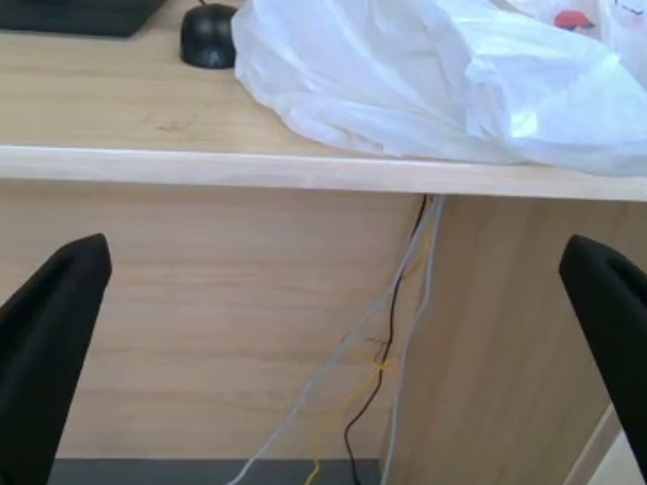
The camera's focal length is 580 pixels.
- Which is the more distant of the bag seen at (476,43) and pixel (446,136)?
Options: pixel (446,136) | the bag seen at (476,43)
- pixel (446,136)
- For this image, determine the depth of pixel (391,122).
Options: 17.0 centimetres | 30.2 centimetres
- 30.2 centimetres
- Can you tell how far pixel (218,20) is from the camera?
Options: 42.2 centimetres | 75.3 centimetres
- 42.2 centimetres
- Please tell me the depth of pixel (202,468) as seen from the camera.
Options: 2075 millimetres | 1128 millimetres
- 1128 millimetres
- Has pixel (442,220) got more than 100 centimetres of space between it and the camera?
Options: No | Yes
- No
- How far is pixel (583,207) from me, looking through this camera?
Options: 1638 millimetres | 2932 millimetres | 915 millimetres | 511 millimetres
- 511 millimetres
